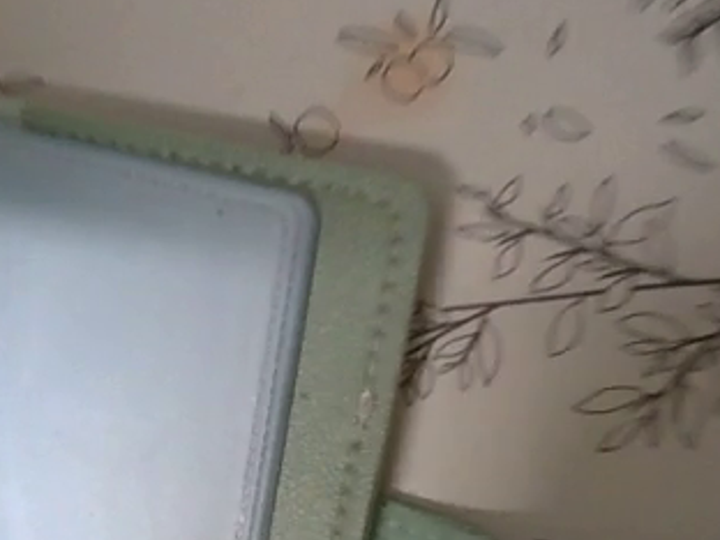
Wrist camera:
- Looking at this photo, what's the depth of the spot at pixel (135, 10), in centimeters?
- Approximately 12.2 centimeters.
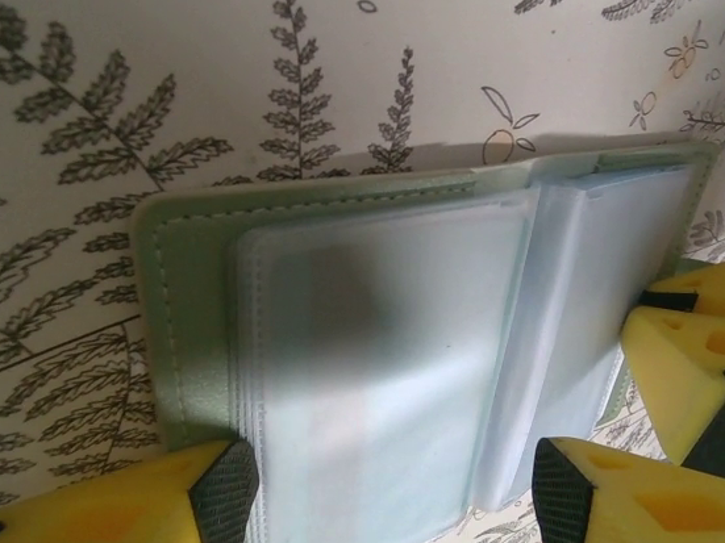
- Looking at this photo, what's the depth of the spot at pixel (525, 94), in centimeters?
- Approximately 10.0 centimeters.
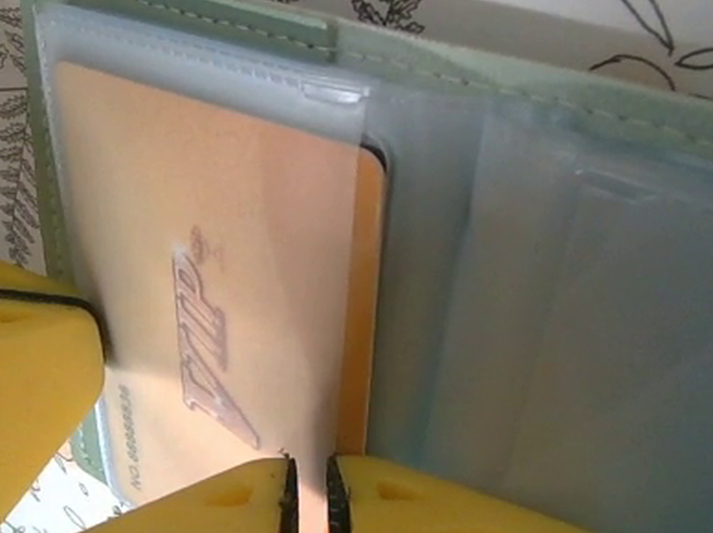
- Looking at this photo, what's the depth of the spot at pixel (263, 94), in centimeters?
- Approximately 8.0 centimeters.
